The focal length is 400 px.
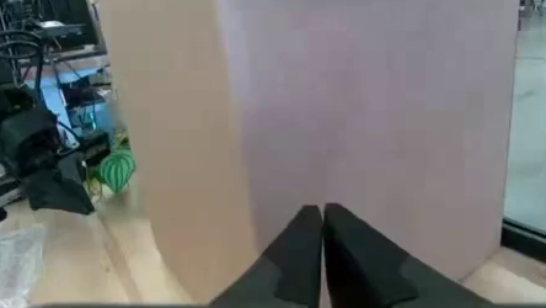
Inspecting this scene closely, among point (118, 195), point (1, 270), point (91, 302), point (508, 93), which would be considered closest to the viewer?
point (508, 93)

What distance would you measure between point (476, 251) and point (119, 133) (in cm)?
50.3

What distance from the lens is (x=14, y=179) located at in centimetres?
49.1

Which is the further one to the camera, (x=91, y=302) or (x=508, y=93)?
(x=91, y=302)

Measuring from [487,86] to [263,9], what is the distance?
0.194 meters

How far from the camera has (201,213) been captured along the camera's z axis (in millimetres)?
259

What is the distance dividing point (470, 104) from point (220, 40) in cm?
19.1

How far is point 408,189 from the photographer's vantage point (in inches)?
10.01

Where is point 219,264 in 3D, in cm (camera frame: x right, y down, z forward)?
(-3.4, 7.1, 25.8)

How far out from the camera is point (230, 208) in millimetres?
212

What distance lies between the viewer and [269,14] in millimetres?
170

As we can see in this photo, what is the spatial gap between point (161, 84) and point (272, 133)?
0.098 meters

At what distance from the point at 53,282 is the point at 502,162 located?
1.475 ft

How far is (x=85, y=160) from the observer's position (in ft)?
1.848

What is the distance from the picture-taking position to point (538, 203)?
2124 millimetres

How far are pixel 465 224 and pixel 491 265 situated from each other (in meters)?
0.066

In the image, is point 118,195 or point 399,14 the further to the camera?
point 118,195

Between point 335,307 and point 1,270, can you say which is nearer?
point 335,307

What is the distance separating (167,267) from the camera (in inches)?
16.34

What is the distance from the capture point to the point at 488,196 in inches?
12.66

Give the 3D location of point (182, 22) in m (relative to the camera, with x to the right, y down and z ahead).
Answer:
(-0.044, -0.064, 0.194)

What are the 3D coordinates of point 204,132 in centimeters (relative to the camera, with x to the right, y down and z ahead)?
(-3.6, -1.1, 21.2)

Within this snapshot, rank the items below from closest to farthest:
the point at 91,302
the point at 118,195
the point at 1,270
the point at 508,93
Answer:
the point at 508,93, the point at 91,302, the point at 1,270, the point at 118,195
